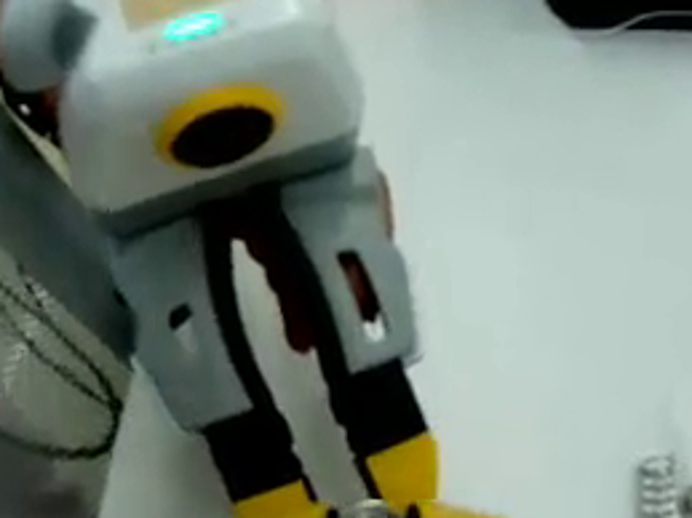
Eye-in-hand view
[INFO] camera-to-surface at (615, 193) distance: 13 inches
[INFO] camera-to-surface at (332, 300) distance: 6 inches
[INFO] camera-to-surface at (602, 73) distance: 17 inches
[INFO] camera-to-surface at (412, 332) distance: 6 inches
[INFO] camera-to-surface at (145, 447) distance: 9 inches
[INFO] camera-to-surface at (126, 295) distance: 6 inches
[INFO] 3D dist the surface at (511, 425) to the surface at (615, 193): 7 inches
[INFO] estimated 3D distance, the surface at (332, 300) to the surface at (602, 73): 15 inches
